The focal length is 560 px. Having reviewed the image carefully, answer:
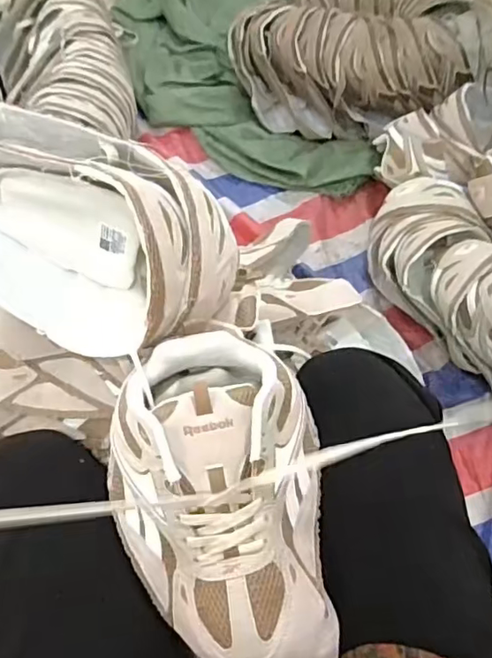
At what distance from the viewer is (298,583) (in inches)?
15.28

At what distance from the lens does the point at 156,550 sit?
39.6 centimetres

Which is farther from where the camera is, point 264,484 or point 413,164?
point 413,164

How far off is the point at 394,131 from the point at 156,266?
700 mm

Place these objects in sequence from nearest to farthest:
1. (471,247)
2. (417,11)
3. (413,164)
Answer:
(471,247)
(413,164)
(417,11)

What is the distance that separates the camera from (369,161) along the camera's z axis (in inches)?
39.65

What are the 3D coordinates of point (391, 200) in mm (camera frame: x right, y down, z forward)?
(239, -211, 923)

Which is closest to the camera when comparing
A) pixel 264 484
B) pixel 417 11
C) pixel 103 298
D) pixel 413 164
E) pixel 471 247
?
pixel 264 484

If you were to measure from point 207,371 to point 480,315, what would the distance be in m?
0.477

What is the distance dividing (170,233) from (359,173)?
698mm

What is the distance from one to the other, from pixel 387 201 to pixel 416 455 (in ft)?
1.845

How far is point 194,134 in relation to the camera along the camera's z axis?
1.049 metres

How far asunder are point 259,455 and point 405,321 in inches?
24.07

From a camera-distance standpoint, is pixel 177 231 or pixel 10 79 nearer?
pixel 177 231

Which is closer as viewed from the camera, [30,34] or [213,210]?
[213,210]

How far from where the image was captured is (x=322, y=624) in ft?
1.292

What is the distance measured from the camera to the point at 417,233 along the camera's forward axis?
0.838 meters

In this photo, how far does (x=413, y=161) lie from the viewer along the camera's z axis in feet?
3.005

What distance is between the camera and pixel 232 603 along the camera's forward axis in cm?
36.9

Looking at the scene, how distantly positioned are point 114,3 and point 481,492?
3.914 ft

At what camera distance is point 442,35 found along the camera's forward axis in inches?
36.80

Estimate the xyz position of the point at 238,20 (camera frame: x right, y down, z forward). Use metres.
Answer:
(-0.013, -0.552, 1.013)

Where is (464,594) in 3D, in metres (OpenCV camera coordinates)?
(0.171, 0.208, 0.434)
